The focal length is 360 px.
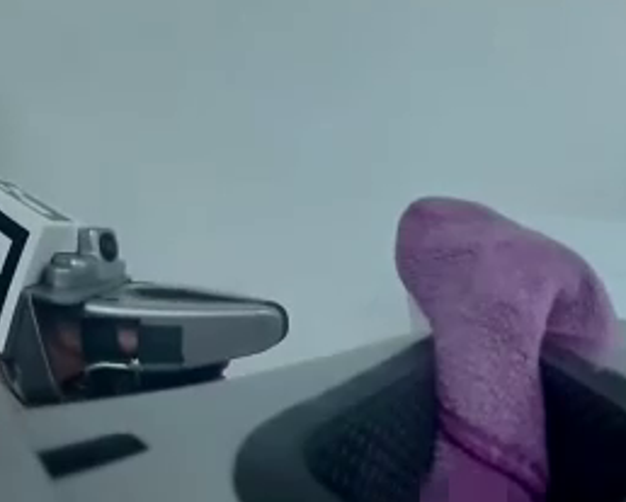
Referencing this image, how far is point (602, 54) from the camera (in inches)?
43.84

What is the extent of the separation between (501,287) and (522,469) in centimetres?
4.9

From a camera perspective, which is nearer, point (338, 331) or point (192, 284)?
point (192, 284)

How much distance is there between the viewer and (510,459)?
0.082 metres

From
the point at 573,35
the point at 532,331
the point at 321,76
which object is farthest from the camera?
the point at 573,35

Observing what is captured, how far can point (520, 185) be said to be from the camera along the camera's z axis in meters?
0.945

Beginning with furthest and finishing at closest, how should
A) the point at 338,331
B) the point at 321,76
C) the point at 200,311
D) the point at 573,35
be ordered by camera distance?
the point at 573,35
the point at 338,331
the point at 321,76
the point at 200,311

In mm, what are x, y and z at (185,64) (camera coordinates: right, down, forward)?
(-227, -285, 590)

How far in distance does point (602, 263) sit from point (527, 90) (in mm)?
889

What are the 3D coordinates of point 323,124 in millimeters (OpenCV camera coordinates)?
(11, -237, 698)

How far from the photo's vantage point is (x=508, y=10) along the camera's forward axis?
33.57 inches

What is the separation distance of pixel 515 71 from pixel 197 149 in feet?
2.960

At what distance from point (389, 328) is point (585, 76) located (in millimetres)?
1271

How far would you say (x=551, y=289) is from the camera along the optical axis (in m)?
0.089

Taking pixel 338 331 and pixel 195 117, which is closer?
pixel 195 117

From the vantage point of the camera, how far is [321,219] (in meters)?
0.721

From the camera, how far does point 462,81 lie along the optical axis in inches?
32.12

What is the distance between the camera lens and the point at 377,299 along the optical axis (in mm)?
781

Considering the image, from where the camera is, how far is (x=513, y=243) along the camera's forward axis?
0.093 m

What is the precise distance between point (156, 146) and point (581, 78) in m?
1.427

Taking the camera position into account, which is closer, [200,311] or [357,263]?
[200,311]

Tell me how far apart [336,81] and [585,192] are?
1.076m

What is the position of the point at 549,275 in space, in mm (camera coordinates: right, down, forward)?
(64, 10, 90)
